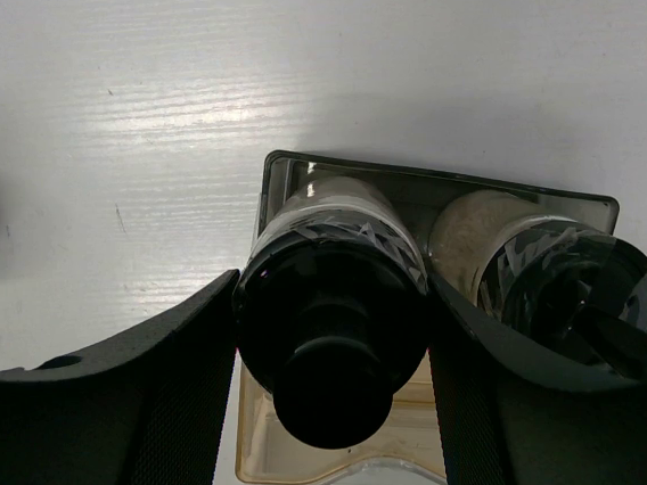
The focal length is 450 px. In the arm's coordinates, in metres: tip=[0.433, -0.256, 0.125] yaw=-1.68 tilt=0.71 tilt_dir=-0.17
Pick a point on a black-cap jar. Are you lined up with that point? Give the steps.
Black-cap jar: at (330, 327)
Going straight down, the gripper lands at: (333, 280)
Offset right in the picture ≈ -0.001 m
Offset up in the picture ≈ 0.003 m
Picture right, in the arm's axes = (cos(yaw), sin(yaw)) = (cos(-1.68), sin(-1.68)) = (-0.109, -0.994)
Picture up, in the arm's axes = (-sin(yaw), cos(yaw)) = (0.994, -0.109)
Move = offset right × picture right + offset up × picture up = -0.001 × (-0.109, -0.994) + 0.003 × (0.994, -0.109) = (0.003, 0.001) m
Goal = tip + move = (0.433, -0.256) + (0.003, 0.001) = (0.436, -0.255) m
Distance to move = √(0.003² + 0.001²) = 0.003 m
Lined up (within 0.02 m)? 0.003 < 0.02, so yes
